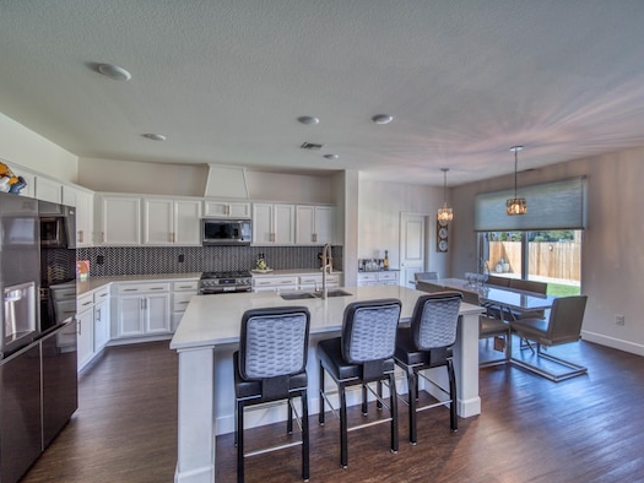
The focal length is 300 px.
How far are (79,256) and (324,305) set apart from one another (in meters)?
3.89

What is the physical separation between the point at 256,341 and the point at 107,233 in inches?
150

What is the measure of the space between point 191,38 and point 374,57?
1.09 meters

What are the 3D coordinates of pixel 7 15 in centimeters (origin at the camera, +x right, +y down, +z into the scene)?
(-162, -117, 158)

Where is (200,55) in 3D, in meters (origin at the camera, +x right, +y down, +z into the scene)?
(-0.76, -1.16, 1.92)

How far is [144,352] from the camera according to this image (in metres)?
3.78

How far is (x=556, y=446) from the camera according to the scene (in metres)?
2.07

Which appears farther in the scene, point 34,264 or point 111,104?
point 111,104

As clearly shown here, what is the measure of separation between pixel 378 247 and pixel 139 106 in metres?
4.64

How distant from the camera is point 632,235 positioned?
387 cm

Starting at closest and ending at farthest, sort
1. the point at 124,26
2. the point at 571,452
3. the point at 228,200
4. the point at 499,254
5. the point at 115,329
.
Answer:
1. the point at 124,26
2. the point at 571,452
3. the point at 115,329
4. the point at 228,200
5. the point at 499,254

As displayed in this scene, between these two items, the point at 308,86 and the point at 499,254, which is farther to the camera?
the point at 499,254

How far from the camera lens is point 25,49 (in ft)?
6.10

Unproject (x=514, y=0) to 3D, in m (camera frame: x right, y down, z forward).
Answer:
(0.90, -1.13, 1.45)

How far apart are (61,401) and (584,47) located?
4.14 m

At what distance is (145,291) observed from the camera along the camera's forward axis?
161 inches

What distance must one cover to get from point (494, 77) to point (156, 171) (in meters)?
4.63

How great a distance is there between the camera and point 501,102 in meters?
2.51

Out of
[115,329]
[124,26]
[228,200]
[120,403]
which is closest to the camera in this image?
[124,26]

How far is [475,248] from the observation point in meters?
6.15

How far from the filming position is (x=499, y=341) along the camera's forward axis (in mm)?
3614

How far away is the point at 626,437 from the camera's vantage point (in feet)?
7.12
